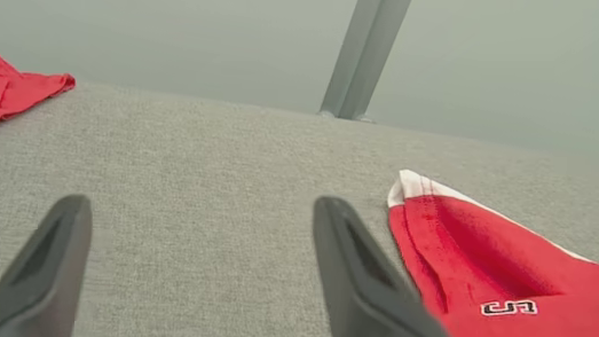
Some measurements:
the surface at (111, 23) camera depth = 27 in.
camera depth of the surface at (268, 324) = 10 in.
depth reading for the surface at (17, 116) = 13 in.
